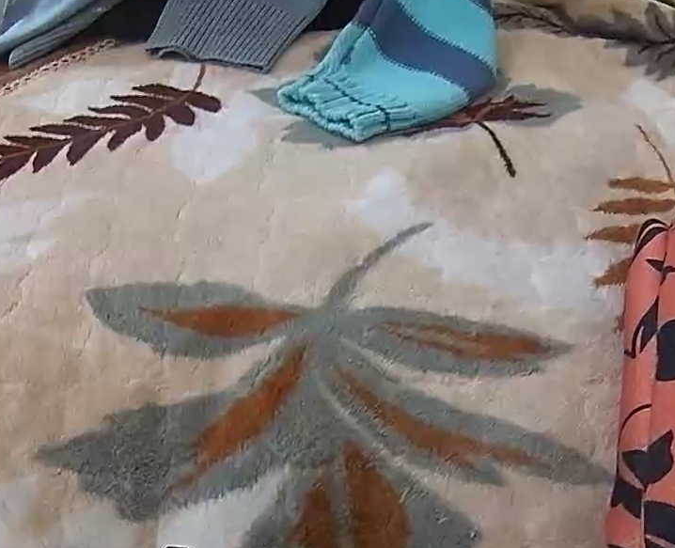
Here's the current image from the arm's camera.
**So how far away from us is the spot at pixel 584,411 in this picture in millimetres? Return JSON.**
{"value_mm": 165}

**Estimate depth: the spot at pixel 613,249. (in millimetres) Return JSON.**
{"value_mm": 219}

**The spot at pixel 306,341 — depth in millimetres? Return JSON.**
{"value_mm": 175}

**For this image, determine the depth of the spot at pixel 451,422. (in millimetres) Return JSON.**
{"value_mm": 159}

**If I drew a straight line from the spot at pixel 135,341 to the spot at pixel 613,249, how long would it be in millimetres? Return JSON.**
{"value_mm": 184}

